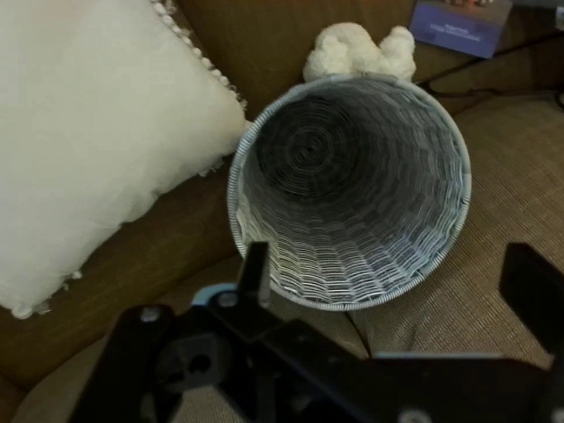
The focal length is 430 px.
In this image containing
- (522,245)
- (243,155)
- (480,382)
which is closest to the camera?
(480,382)

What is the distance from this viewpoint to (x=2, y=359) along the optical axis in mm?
732

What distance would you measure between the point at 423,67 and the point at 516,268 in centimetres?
66.3

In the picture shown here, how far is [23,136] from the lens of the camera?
474 mm

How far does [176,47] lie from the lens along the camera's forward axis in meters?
0.55

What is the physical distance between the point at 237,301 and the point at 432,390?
0.05 m

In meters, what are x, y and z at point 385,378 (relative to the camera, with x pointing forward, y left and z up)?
(0.076, -0.019, -0.030)

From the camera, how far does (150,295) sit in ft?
2.37

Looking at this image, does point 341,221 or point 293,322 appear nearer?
point 293,322

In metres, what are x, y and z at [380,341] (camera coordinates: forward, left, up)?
(0.562, -0.130, -0.172)

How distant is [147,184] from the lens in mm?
558

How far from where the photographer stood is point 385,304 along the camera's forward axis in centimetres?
58.2

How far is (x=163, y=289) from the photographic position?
72.7 centimetres

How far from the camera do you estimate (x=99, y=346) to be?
0.71 m

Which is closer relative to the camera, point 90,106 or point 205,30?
point 90,106

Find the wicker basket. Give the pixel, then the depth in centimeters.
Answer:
(349,194), 72.7 centimeters

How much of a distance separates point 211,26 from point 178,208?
28.1 cm

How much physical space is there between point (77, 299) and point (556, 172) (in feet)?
2.45
